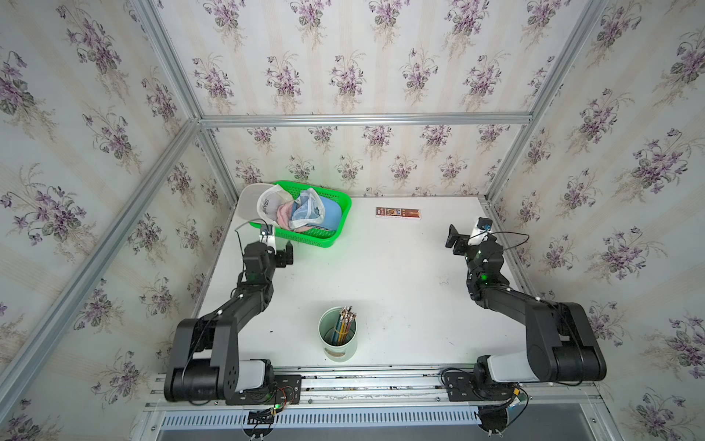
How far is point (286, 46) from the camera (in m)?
0.820
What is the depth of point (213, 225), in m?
1.094
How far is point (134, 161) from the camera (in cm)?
70.4
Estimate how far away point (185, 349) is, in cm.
44.8
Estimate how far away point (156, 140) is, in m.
0.769
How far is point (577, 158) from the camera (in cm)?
82.8
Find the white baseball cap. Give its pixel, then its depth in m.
(258, 203), 1.058 m
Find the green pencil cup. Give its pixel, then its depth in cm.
(340, 353), 73.1 cm
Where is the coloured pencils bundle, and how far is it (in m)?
(347, 317), 0.698 m
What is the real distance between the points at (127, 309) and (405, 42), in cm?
106.5
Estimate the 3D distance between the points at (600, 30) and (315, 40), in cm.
79.5
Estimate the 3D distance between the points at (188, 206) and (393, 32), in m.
0.869
